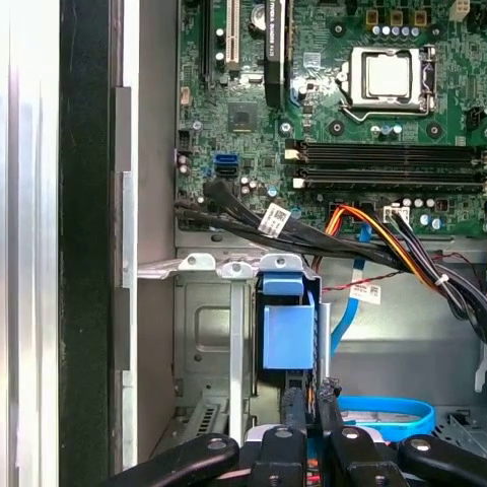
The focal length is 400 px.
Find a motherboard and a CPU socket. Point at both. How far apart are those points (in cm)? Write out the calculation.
Motherboard: at (320, 106), depth ≈ 30.2 cm
CPU socket: at (383, 80), depth ≈ 29.8 cm
Difference across the image ≈ 5.0 cm
Depth difference = 30.2 - 29.8 = 0.4 cm
Straight-line distance = sqrt(difference across the image^2 + depth difference^2) = sqrt(5.0^2 + 0.4^2) = 5.0 cm
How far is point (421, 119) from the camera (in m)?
0.304
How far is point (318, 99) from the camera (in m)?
0.302
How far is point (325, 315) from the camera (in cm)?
17.6
